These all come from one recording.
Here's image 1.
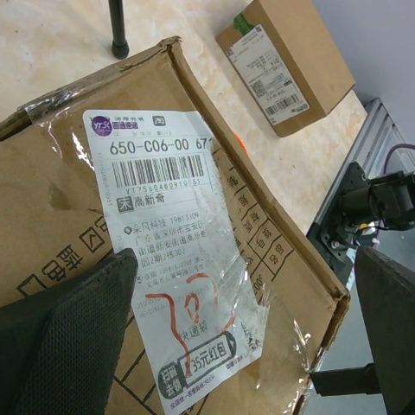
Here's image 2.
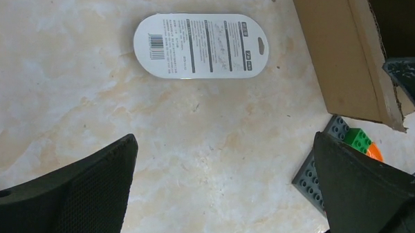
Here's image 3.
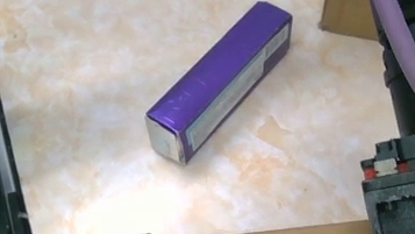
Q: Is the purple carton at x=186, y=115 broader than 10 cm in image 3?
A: no
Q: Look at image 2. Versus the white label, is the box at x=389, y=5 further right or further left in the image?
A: right
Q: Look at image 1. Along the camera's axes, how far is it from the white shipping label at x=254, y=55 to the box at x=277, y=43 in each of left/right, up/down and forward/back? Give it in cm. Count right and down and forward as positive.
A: (2.9, -0.4, -3.0)
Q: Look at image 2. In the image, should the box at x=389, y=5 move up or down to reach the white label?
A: down
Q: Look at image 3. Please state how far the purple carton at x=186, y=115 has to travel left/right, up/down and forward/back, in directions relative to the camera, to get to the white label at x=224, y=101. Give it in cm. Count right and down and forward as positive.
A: (3.5, -1.7, 3.4)
